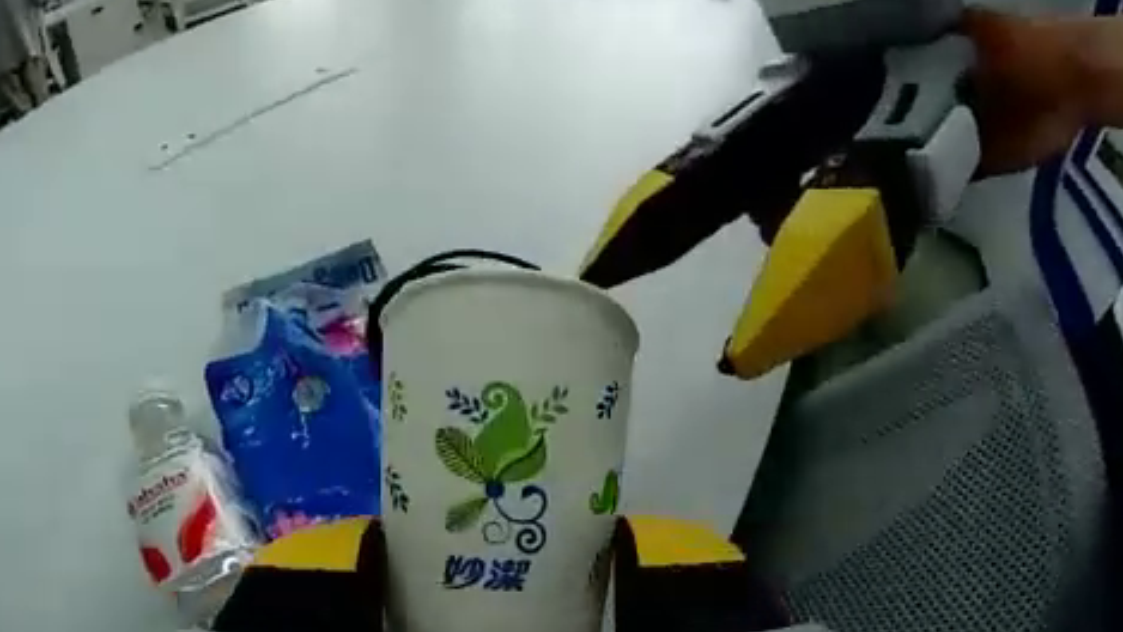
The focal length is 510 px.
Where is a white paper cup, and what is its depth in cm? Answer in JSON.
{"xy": [508, 365], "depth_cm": 10.2}
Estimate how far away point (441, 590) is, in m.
0.090
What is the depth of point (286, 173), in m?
0.406
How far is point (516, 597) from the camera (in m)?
0.088
